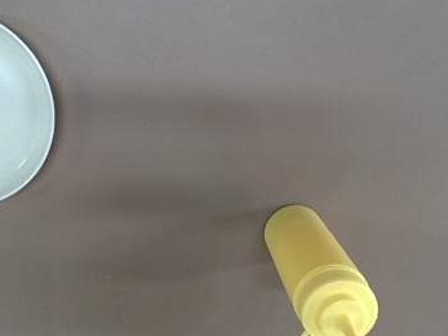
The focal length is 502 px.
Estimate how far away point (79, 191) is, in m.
0.541
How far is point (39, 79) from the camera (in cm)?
48.9
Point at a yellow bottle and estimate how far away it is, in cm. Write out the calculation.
Location: (318, 273)
Edge pixels: (286, 288), (354, 264)
Size in the image = √((354 − 286)² + (288 − 264)²) = 72 px
Real size ≈ 6.1 cm
Distance from the camera = focal length × real size ÷ size in the image = 502 × 6.1 ÷ 72 = 42.5 cm
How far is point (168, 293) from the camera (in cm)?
57.7
